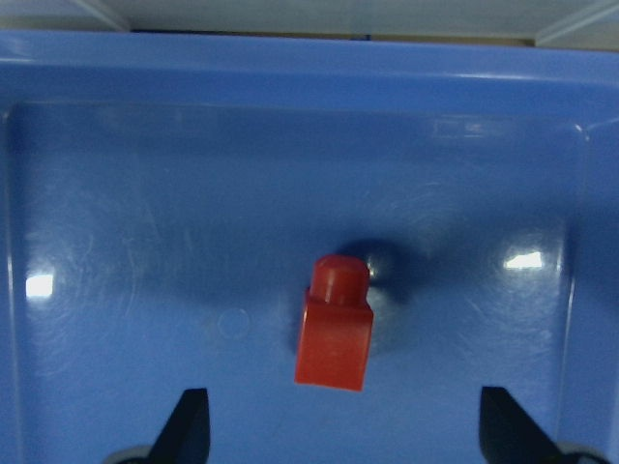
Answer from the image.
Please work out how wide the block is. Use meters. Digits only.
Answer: 0.029
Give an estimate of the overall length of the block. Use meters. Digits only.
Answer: 0.058
